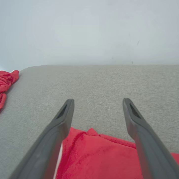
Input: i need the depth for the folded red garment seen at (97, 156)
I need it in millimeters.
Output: About 173 mm.
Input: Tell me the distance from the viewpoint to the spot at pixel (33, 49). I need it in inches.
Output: That's 30.2 in.
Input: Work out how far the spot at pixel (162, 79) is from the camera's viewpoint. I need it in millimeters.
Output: I'd estimate 282 mm.
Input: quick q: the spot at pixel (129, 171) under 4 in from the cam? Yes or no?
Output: No.
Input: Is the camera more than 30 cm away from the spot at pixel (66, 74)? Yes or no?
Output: Yes.
